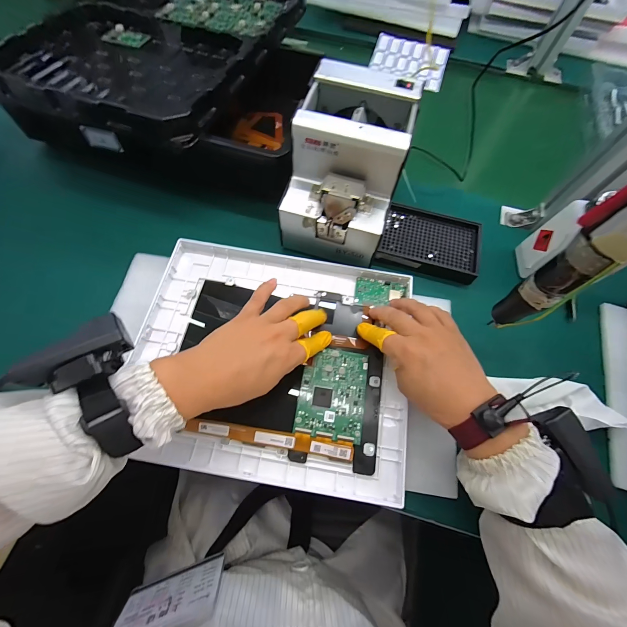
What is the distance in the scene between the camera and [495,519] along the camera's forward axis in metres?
0.26

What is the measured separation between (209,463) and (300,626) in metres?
0.16

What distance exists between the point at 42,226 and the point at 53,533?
1.739 ft

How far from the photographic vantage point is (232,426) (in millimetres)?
303

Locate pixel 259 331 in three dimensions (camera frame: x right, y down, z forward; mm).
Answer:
(-51, 17, 279)

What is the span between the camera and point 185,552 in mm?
411

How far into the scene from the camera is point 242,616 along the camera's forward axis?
0.824 feet

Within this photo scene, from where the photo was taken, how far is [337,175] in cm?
33.6

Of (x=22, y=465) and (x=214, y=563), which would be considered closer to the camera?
(x=22, y=465)

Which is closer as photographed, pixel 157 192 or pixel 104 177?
pixel 104 177

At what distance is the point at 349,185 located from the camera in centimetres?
32.9

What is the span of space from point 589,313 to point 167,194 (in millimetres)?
729

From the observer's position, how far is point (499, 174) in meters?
0.74

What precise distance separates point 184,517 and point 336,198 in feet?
1.63

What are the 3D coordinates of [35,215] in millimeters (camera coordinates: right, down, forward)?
(-454, -159, 482)

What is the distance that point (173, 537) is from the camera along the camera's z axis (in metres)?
0.43

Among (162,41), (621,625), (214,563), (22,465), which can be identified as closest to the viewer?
(22,465)

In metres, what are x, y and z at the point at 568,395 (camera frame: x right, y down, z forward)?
(0.295, 0.094, 0.343)

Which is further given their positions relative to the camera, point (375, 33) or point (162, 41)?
point (375, 33)

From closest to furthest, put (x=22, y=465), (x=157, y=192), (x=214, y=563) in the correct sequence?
(x=22, y=465), (x=214, y=563), (x=157, y=192)

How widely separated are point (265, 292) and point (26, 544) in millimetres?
611

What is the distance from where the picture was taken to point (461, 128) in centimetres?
71.5

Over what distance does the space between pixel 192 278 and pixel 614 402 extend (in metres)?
0.55
